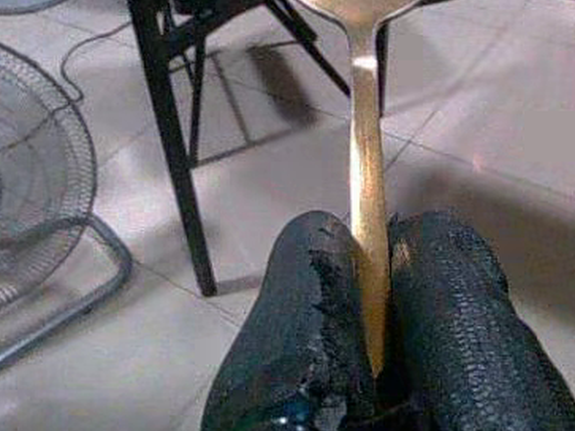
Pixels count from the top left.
i need the depth for pixel <19, 286>
Spell it out.
Answer:
one hundred five centimetres
Give me the difference in range between pixel <43, 430> and pixel <534, 365>, the first being farther. Spell it out.
Answer:
eighty-eight centimetres
Which one's further back, pixel <105, 341> or pixel <190, 29>?
Answer:
pixel <105, 341>
How far apart are pixel <152, 306> and pixel <43, 430> in real space, point to point? Spell it out.
Answer:
twenty-three centimetres
